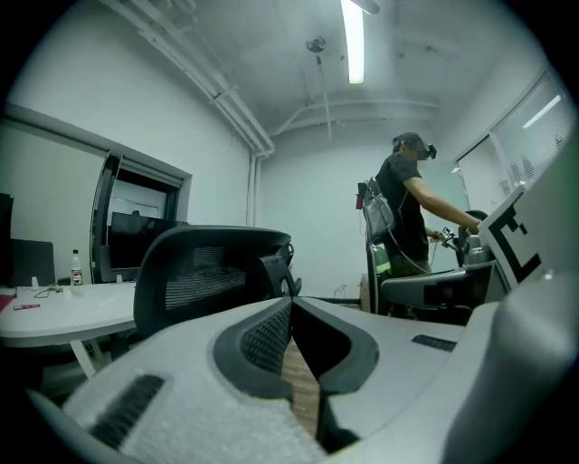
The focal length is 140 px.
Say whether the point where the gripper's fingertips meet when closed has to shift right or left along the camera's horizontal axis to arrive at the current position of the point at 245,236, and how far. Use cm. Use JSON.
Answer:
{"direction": "left", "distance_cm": 7.1}

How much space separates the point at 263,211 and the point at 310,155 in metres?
1.400

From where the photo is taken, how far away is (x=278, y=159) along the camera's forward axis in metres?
2.552

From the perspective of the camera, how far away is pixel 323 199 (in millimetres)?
2276

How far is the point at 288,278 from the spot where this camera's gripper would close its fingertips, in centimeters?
11.2

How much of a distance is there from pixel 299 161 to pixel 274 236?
2.574m

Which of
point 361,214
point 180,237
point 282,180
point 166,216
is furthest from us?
point 282,180

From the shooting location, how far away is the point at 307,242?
2.308 m

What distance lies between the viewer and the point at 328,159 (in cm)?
228.7

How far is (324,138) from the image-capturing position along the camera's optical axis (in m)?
2.334

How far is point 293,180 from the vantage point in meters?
2.431

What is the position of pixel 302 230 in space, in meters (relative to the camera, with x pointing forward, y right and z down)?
(2.337, 0.215, -0.010)

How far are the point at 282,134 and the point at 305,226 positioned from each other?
206.2 centimetres

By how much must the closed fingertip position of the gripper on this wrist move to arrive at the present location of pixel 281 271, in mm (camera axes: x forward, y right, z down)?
(103, -21, 11)

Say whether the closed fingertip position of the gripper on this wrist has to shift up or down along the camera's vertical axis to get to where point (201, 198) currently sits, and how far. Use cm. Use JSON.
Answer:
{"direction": "up", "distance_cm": 43.2}

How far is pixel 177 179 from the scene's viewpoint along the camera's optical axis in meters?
1.223

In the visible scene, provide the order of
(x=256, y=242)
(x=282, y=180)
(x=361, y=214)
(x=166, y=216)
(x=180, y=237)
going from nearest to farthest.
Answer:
(x=180, y=237)
(x=256, y=242)
(x=166, y=216)
(x=361, y=214)
(x=282, y=180)

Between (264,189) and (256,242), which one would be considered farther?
(264,189)

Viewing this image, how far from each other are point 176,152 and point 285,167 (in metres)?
1.857

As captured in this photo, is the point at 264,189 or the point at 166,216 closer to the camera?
the point at 166,216

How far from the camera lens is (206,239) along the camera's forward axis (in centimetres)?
15.3

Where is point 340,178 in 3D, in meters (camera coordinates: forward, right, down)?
(2.217, 0.880, -0.912)

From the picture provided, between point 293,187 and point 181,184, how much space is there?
1760 mm

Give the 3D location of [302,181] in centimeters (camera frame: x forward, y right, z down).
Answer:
(238.7, 22.7, -89.9)

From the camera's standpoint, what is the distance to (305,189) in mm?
2367

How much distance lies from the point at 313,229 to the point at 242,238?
2157 millimetres
